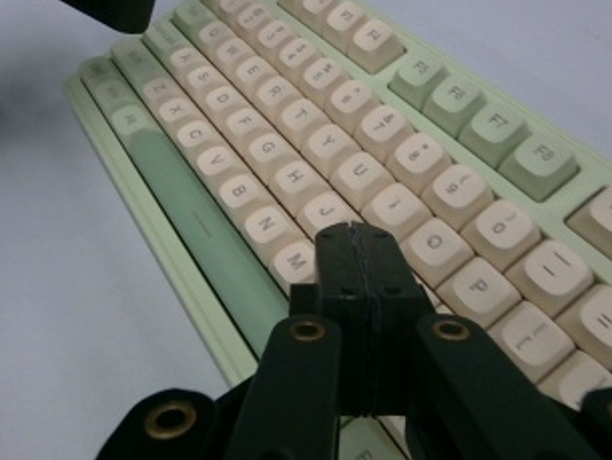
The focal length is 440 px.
depth from camera for the keyboard located at (x=310, y=141)
[mm]
169 mm
Find the distance between the point at (x=67, y=254) and the camera. [mm]
197 mm
Say which is more distant from the camera: the point at (x=297, y=49) or the point at (x=506, y=25).
the point at (x=506, y=25)
